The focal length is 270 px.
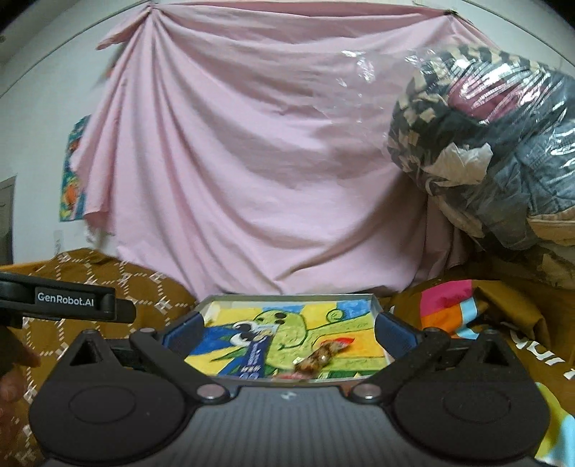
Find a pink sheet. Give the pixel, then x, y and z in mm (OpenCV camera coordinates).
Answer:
(252,162), at (-83, -196, 573)

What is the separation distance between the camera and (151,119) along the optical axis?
1.826 ft

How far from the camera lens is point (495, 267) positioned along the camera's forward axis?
0.447 metres

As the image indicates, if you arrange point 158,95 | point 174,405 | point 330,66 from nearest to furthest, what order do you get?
point 174,405 < point 330,66 < point 158,95

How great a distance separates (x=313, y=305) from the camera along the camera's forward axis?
53.4 cm

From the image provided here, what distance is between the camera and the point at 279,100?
1.895 feet

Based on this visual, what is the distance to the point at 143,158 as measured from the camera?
0.554 m

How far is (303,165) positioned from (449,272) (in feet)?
1.275

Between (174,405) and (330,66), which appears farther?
(330,66)

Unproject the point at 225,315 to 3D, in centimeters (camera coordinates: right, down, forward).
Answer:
(-13.3, 13.7, 53.3)

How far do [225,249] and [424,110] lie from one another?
46.0 cm

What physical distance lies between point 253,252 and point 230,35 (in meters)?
0.614

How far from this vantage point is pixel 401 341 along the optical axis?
0.320 ft

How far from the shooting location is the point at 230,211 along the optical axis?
0.573m

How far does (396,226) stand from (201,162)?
46.9cm

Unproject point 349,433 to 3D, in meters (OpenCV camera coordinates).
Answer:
(0.012, 0.036, 0.043)

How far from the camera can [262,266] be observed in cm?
55.0

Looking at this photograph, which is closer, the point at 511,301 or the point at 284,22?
the point at 511,301
